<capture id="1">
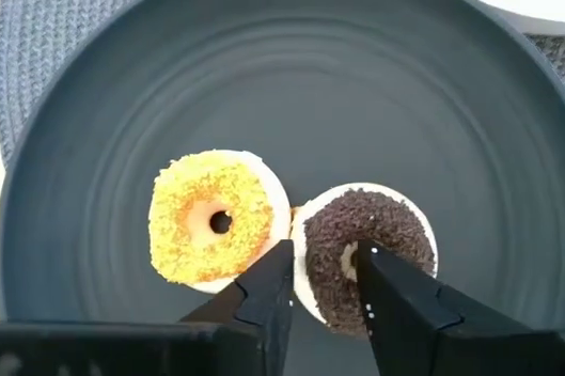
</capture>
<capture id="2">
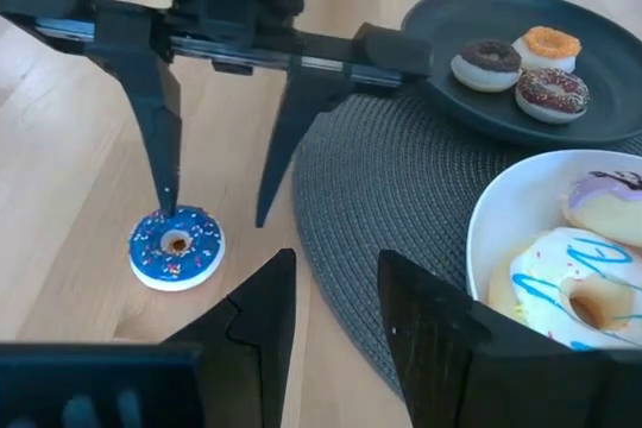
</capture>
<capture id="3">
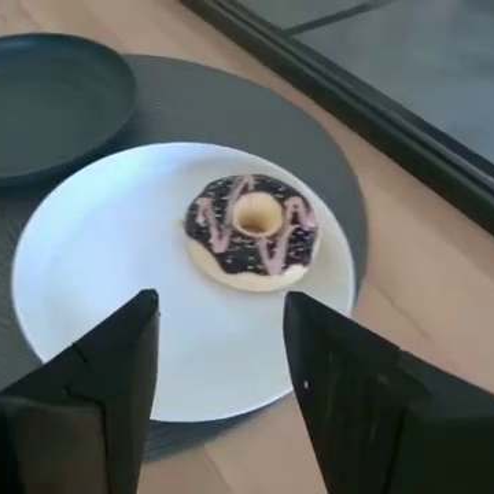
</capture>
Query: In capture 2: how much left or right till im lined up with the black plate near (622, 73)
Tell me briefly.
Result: It's 23.5 cm right.
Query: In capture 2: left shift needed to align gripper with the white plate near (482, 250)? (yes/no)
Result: no
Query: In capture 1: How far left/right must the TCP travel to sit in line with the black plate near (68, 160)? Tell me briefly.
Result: 8.3 cm left to line up with the black plate near (68, 160).
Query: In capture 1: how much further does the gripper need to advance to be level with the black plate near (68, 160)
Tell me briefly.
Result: Looks like 1.7 cm.
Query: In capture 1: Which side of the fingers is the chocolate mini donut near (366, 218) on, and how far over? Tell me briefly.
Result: Roughly 1.5 cm right.
